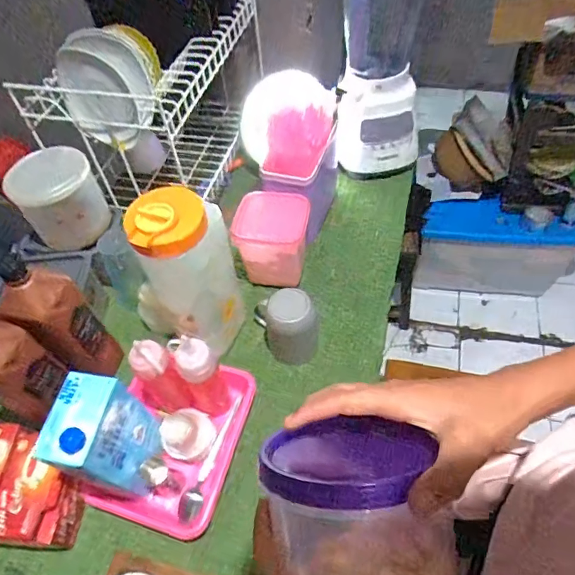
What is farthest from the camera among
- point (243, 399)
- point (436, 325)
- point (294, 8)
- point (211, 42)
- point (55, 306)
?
point (436, 325)

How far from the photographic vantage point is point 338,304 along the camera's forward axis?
0.77 meters

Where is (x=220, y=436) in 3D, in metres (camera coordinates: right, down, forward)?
(-0.093, 0.205, 0.622)

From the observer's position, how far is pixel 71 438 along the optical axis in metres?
0.44

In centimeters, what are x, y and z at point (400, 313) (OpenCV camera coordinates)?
(44.9, 10.5, 182.2)

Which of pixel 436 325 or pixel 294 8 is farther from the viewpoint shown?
pixel 436 325

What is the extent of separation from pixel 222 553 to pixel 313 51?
0.96 metres

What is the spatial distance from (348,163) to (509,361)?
127.1 centimetres

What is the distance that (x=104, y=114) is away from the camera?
65.4 centimetres

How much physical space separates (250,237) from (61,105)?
34.7cm

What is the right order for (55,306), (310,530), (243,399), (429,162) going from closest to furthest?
(310,530), (55,306), (243,399), (429,162)

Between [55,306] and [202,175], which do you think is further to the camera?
[202,175]

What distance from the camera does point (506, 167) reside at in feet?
5.51

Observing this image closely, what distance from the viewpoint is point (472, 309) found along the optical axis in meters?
1.94

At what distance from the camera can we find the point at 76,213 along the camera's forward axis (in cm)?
70.0

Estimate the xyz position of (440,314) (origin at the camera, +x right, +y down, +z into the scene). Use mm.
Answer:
(646, 117, 1944)

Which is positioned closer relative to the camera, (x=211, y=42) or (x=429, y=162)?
(x=211, y=42)

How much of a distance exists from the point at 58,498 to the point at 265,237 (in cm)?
43.7

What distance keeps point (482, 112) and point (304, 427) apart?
165.8 cm

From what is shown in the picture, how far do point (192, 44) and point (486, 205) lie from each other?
1.34 meters

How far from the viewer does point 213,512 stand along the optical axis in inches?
23.01

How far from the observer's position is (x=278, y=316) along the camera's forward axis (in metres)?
0.63

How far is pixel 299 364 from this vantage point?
0.69 meters
